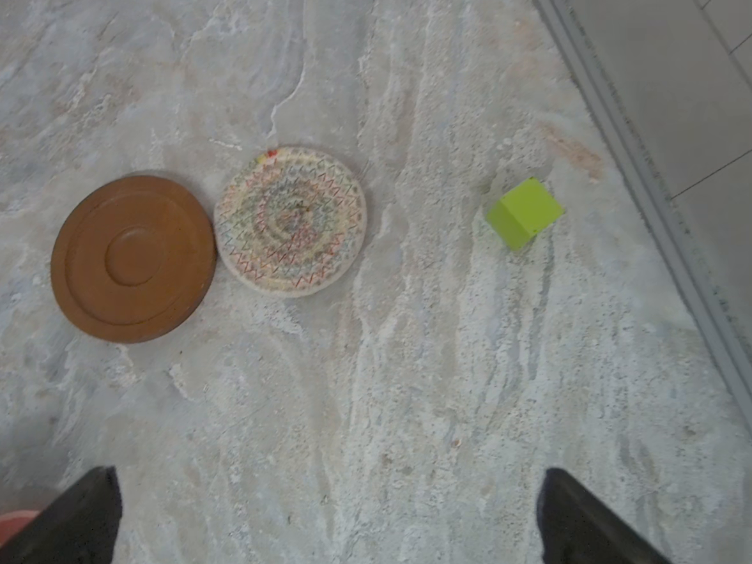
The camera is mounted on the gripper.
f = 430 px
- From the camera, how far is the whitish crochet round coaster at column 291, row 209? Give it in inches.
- The whitish crochet round coaster at column 291, row 209 sits about 12.0 in away.
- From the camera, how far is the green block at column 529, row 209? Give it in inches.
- The green block at column 529, row 209 sits about 10.8 in away.
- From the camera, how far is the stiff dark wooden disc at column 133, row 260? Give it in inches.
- The stiff dark wooden disc at column 133, row 260 sits about 11.6 in away.
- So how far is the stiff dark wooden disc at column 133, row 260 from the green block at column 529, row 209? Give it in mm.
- Looks like 264 mm.
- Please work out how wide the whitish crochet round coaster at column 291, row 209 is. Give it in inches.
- Maybe 4.1 in.
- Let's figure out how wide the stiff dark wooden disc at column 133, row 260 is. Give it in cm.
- I'd say 10.9 cm.
